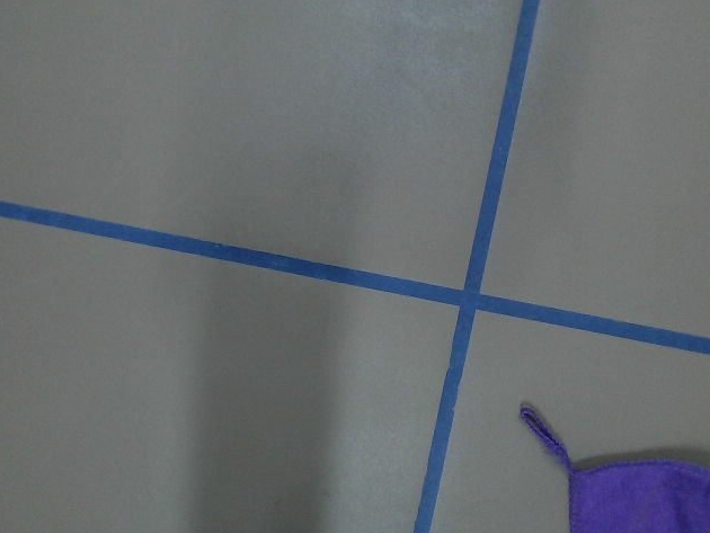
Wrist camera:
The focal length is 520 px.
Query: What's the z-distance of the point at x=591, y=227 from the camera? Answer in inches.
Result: It's roughly 12.5 in from the lens.
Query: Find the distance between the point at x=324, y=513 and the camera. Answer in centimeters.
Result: Estimated at 33.1 cm.
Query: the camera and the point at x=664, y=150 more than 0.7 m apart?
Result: No.
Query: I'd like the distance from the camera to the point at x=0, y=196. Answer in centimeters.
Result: I'd estimate 33.7 cm.
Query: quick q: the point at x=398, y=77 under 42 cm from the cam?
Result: Yes.
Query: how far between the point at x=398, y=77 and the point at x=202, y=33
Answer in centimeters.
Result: Just about 12.6 cm.
